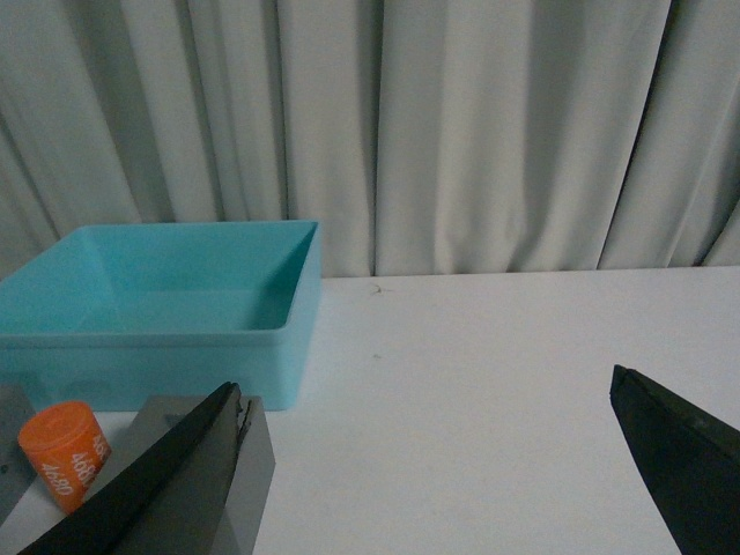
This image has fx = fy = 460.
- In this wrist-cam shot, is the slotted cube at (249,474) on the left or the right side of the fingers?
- I'm going with left.
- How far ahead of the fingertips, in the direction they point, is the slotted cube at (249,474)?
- Roughly 13.9 cm ahead of the tips.
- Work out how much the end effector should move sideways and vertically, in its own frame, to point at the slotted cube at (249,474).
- It's 9.5 cm left and 21.3 cm down.
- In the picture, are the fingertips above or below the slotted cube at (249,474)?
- The fingertips appear above the slotted cube at (249,474) in the picture.
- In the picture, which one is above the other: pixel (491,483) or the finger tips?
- In the picture, the finger tips are above pixel (491,483).
